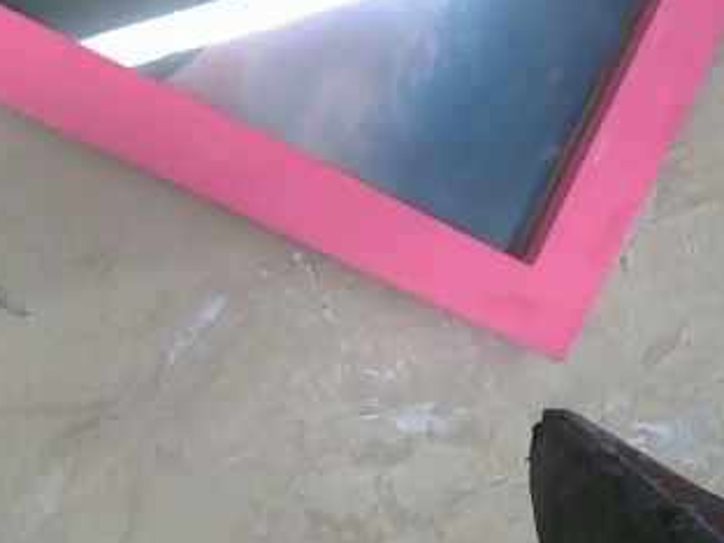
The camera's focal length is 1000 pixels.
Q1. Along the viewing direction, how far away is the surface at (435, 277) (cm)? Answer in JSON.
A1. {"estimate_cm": 27.6}

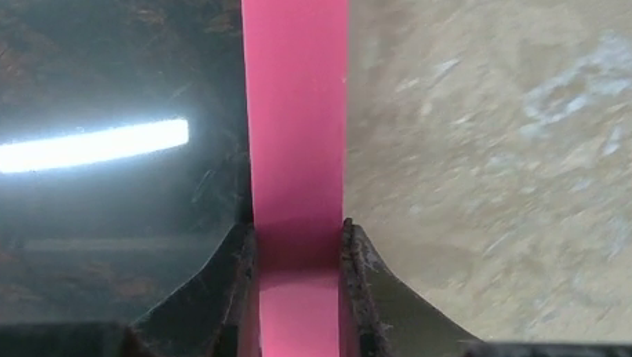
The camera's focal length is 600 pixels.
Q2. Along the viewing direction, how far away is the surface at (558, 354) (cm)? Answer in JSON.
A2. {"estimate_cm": 3.4}

